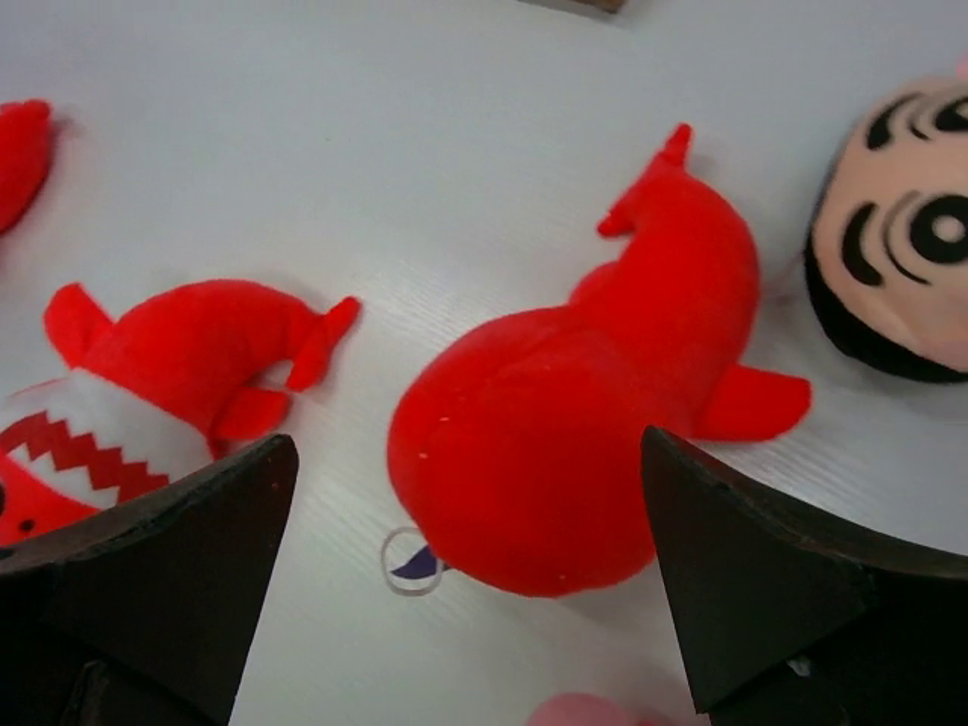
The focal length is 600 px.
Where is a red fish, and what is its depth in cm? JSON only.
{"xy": [516, 431], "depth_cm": 20.4}
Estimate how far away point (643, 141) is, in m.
0.32
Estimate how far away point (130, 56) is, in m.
0.46
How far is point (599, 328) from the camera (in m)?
0.23
